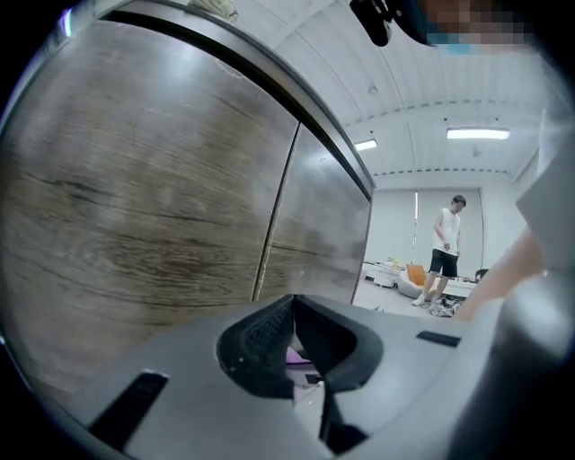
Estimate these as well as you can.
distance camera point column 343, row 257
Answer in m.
0.314
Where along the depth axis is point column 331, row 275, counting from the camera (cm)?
28.3
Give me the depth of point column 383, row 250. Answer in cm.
314.8
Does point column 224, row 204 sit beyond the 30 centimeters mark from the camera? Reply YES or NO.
NO
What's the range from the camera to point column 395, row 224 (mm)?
3041
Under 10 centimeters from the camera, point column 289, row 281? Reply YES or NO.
NO
